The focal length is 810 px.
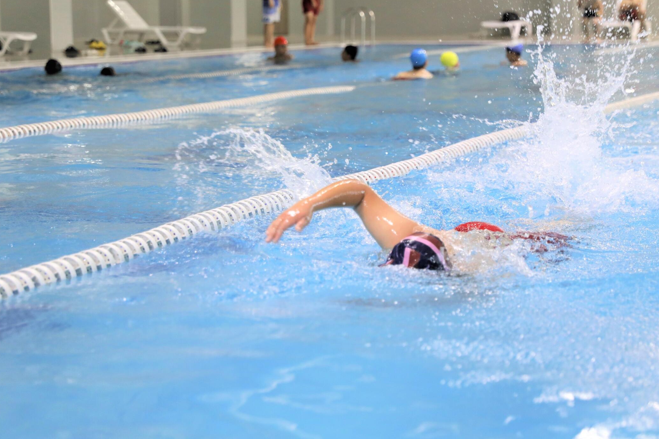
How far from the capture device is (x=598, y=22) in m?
17.2

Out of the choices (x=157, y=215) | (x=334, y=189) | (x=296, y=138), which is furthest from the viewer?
(x=296, y=138)

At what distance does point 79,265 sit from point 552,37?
18175 millimetres

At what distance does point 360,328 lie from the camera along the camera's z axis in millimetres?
2839

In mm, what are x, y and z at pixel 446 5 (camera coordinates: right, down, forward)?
(3045, -5582, 21029)

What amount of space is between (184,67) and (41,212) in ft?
28.7

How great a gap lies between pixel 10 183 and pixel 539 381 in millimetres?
3780

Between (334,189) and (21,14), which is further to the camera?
(21,14)

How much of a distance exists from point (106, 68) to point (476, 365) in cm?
966

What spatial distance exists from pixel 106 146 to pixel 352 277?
147 inches

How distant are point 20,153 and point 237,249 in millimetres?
3133

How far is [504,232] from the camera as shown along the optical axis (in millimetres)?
3270

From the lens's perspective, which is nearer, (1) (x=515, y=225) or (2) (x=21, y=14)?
(1) (x=515, y=225)

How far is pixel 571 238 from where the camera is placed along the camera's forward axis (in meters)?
3.65

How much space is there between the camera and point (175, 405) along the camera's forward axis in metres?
2.33

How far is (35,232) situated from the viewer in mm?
3967

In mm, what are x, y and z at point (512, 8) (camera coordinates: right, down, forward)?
(4626, -5340, 20400)

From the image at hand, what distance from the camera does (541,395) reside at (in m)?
2.36

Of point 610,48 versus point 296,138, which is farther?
point 610,48

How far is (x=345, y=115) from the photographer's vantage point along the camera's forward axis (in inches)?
322

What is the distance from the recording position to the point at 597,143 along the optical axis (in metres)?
5.95

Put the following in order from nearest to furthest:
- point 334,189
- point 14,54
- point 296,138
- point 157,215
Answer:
point 334,189
point 157,215
point 296,138
point 14,54

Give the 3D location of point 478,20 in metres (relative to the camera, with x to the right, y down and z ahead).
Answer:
(3.83, -5.11, 20.73)
